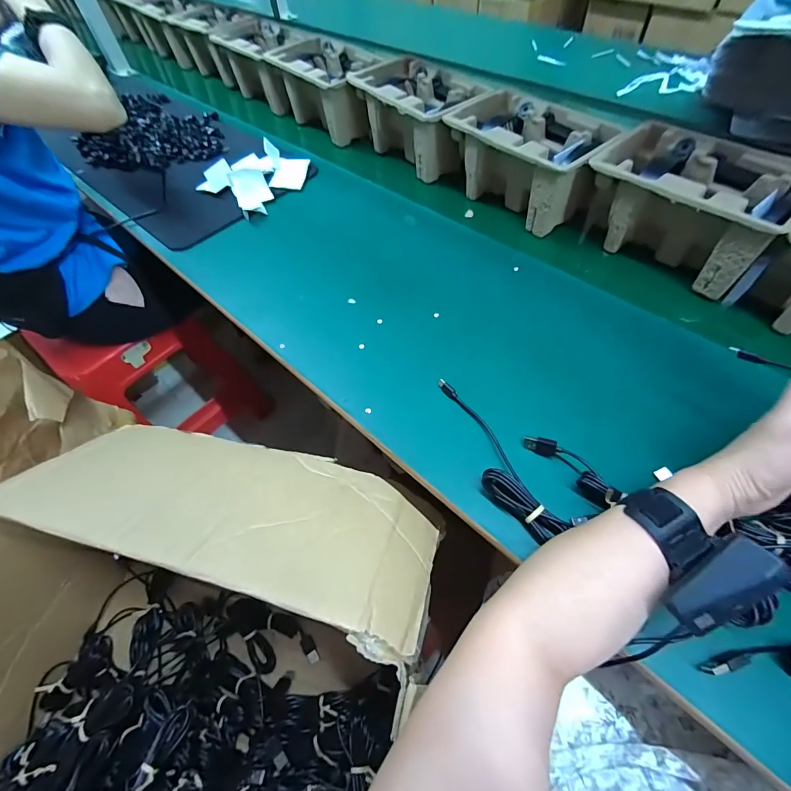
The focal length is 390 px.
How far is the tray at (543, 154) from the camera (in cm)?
59.2
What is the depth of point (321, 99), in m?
0.723
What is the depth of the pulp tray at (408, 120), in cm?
68.9
